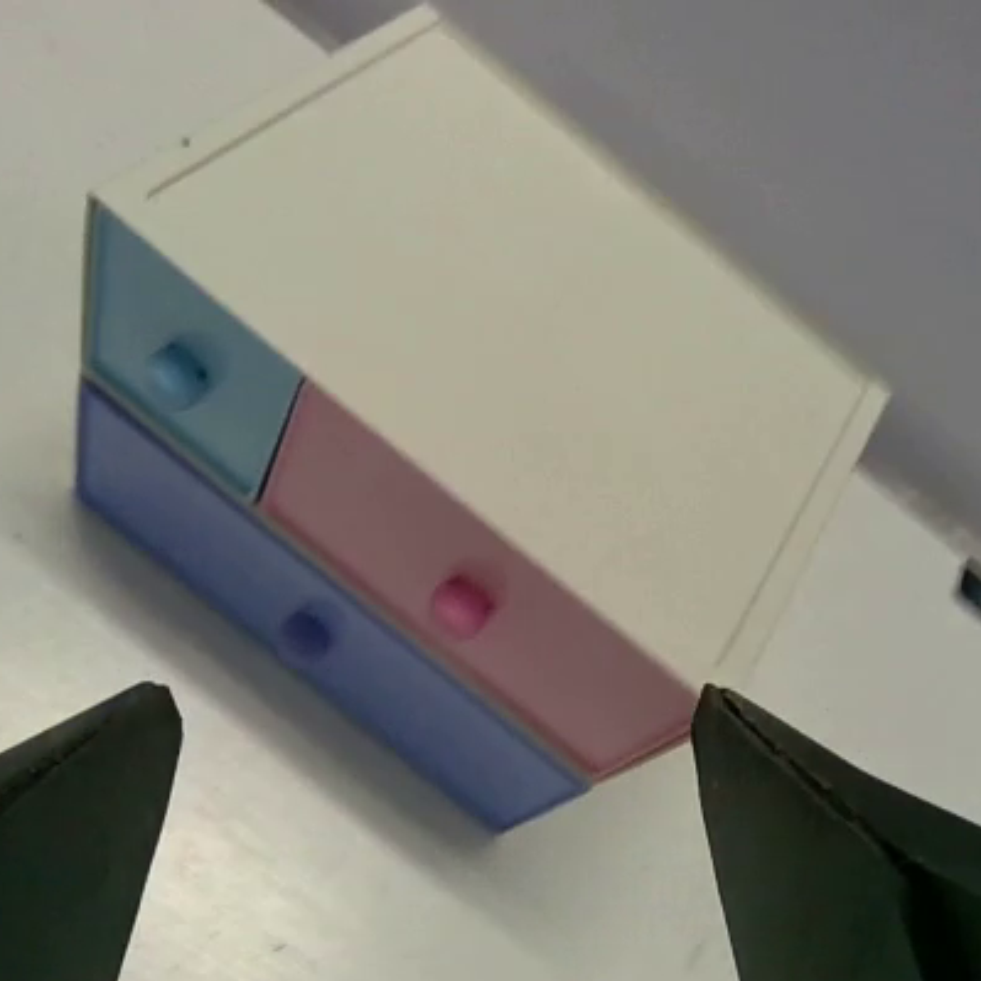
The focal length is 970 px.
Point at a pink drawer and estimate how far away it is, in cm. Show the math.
Position in the image: (520, 638)
Edges: (280, 442), (658, 749)
Size in pixels = √((658 − 280)² + (749 − 442)²) = 487 px
Actual size ≈ 15.0 cm
Distance = focal length × actual size / size in pixels = 970 × 15.0 / 487 = 29.9 cm
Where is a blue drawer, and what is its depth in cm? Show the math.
Position in the image: (138, 485)
Edges: (80, 436), (542, 811)
Size in pixels = √((542 − 80)² + (811 − 436)²) = 595 px
Actual size ≈ 22.1 cm
Distance = focal length × actual size / size in pixels = 970 × 22.1 / 595 = 36.0 cm
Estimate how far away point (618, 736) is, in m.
0.305
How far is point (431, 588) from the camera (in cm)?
30.5
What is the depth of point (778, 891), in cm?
11.3
